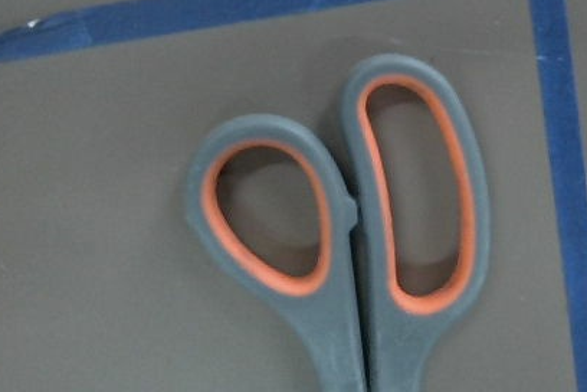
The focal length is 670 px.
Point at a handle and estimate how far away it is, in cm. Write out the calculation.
Location: (407, 322)
Endpoints: (369, 252), (487, 239)
Apparent size = sqrt((487 - 369)**2 + (252 - 239)**2) = 119 px
True size ~ 3.4 cm
Depth = focal length * true size / apparent size = 670 * 3.4 / 119 = 19.1 cm
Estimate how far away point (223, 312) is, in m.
0.18
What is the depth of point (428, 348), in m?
0.18
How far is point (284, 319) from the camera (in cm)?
17.9
